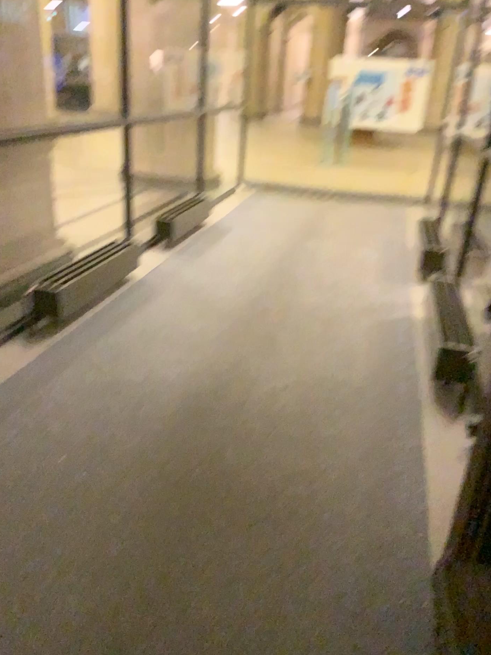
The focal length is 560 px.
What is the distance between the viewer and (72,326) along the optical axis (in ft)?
11.7

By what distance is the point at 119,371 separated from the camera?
310cm

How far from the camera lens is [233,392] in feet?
9.79

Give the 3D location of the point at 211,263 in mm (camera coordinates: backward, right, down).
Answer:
(-4946, -298, -569)

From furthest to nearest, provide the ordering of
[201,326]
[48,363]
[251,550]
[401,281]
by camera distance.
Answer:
1. [401,281]
2. [201,326]
3. [48,363]
4. [251,550]

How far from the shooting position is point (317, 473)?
7.91ft

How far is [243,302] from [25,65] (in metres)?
2.19

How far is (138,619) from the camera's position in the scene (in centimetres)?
172

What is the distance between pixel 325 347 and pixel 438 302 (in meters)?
0.79

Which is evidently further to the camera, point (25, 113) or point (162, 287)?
point (162, 287)

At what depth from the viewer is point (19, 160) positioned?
389 centimetres

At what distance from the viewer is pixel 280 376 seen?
10.4 ft

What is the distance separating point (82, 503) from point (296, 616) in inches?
35.5

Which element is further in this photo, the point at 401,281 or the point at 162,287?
the point at 401,281

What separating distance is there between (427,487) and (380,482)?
0.20 m

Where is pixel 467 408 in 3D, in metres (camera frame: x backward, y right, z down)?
(-2.92, 1.16, 0.42)

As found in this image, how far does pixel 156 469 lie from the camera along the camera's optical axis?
2.37 meters

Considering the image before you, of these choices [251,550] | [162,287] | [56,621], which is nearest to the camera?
[56,621]

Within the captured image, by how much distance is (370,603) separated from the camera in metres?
1.82

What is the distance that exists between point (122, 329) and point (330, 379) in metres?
1.37

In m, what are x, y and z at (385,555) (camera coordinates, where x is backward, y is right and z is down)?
(-2.02, 0.50, 0.82)

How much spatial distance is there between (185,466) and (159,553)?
0.49 meters

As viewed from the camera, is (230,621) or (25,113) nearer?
(230,621)
